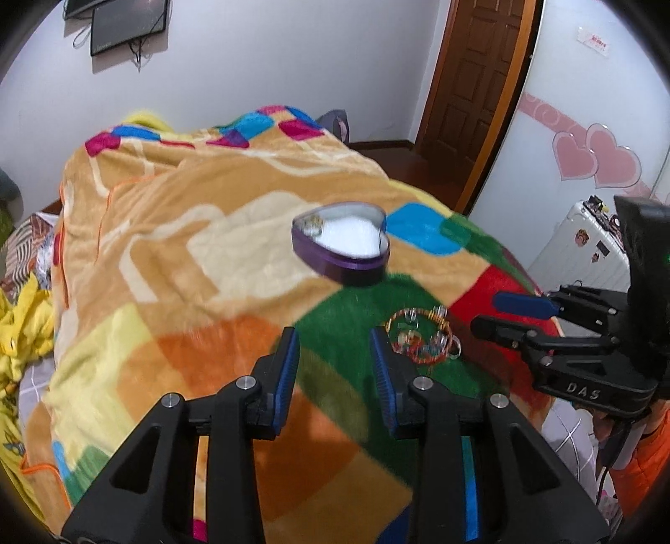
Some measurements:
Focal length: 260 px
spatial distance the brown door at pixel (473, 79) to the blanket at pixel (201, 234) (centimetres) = 198
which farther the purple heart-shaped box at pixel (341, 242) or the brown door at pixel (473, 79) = brown door
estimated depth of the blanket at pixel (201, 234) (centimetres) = 26
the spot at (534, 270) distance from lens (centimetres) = 71
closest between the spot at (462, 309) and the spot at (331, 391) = spot at (331, 391)
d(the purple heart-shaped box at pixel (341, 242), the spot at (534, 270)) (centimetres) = 84
